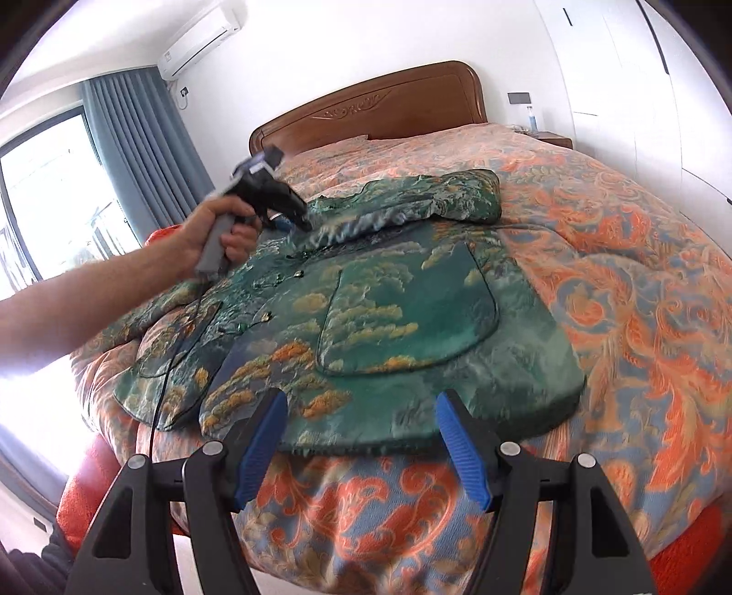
Operator: How far is the point at [434, 98] from me, looking through this camera (cm)?
Robot: 136.7
Operator: the depth at the point at [406, 110] (cm)?
Robot: 146.6
Operator: Find the depth of the point at [329, 427]. (Unit: cm)
Robot: 15.1
Operator: Find the depth of the point at [219, 110]. (Unit: cm)
Robot: 172.7
Operator: Please report the distance between the lens and the point at [311, 421]. (Unit: cm)
Robot: 15.9
Operator: How much distance separates the camera from the point at [435, 334] (cm)?
Robot: 17.6
Operator: How far from the camera would you say the point at [325, 407] is (cm)?
Robot: 16.6
Operator: Distance between the point at [219, 110] and the point at [435, 334] please
(Unit: cm)
Robot: 266.8
